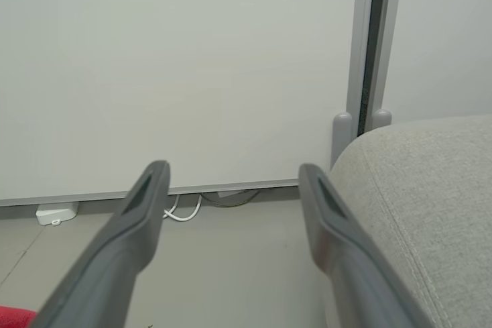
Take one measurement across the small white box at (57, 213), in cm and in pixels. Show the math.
True size ≈ 9.9 cm
Endpoints: (36, 215), (76, 212)
Size in the image = √((76 - 36)² + (215 - 212)²) = 40 px
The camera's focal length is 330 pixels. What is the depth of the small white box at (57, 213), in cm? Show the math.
Distance = focal length × true size / size in the image = 330 × 9.9 / 40 = 81.7 cm
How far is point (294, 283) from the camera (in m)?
0.63
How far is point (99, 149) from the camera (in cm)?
73.8
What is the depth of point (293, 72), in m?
0.64
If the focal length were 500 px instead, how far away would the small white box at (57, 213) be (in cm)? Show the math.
Distance = focal length × true size / size in the image = 500 × 9.9 / 40 = 123.8 cm
